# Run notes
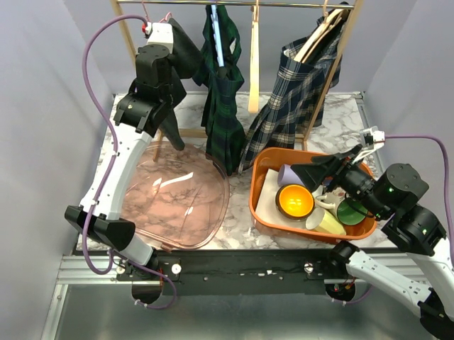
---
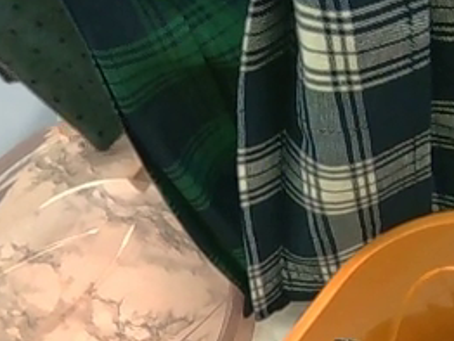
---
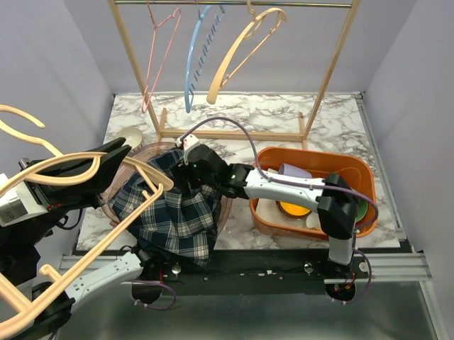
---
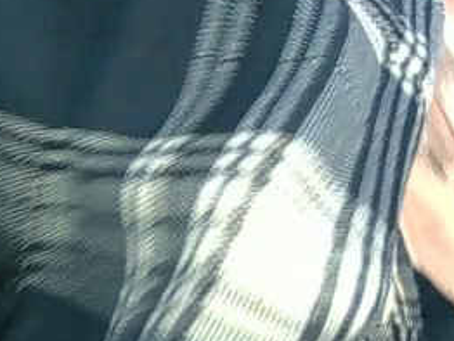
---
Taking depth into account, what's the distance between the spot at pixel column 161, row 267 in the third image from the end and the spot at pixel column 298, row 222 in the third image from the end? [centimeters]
34 cm.
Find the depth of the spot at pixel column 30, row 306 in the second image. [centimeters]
74 cm.
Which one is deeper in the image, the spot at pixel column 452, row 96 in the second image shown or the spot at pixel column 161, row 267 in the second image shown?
The spot at pixel column 161, row 267 in the second image shown.
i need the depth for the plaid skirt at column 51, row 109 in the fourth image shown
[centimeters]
15 cm.
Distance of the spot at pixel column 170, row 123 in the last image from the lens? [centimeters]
14 cm.
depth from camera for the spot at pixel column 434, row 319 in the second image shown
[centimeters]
44 cm.
